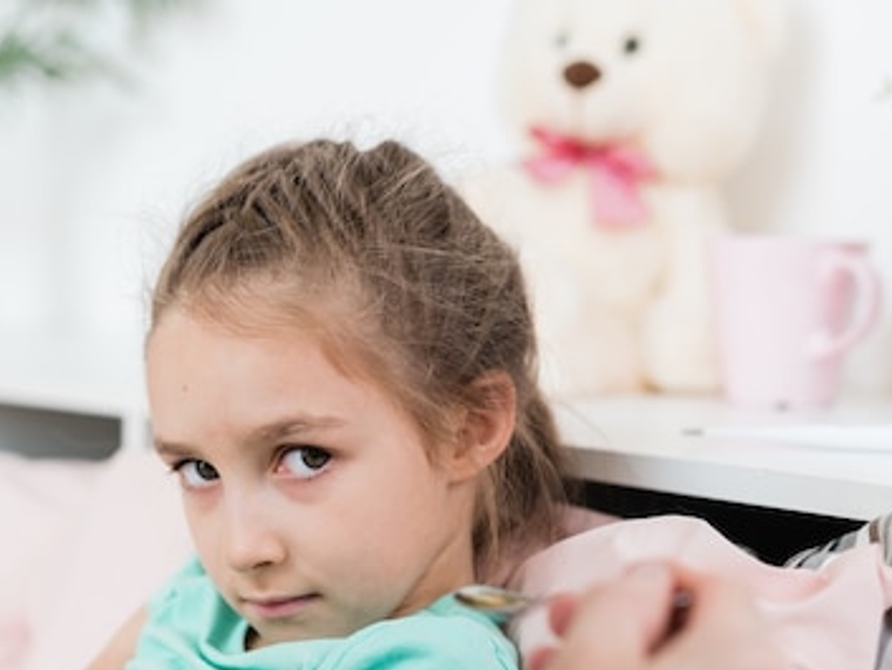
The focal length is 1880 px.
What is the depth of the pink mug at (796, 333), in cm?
127.1
